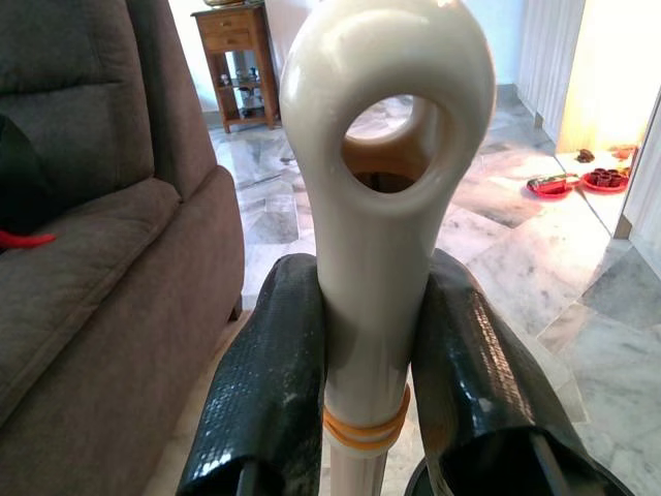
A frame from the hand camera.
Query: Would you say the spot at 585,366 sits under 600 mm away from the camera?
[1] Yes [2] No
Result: 2
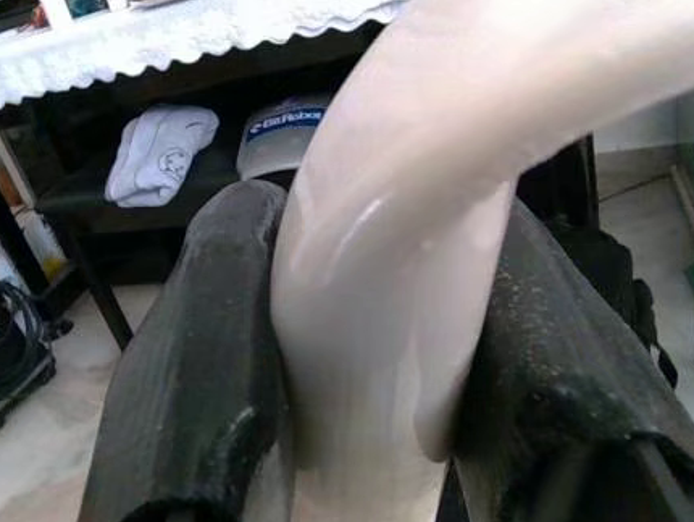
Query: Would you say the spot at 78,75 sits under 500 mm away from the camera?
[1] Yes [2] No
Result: 2
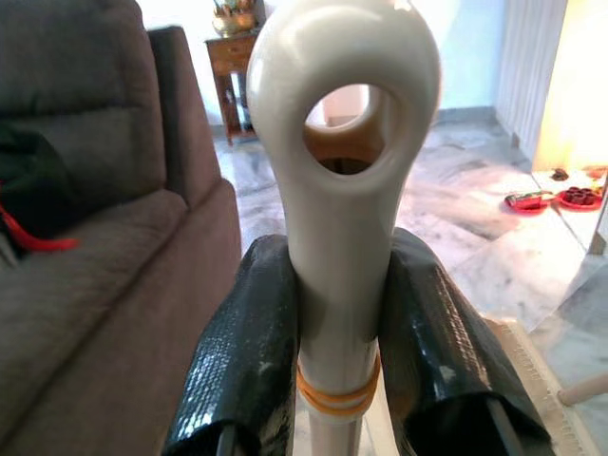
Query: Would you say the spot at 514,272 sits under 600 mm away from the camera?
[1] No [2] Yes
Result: 1
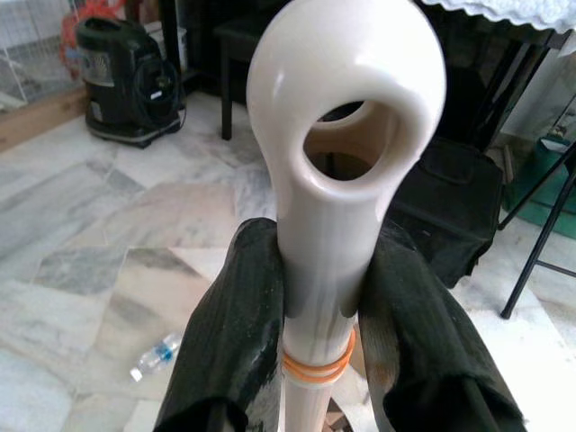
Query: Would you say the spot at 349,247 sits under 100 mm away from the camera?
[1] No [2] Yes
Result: 2
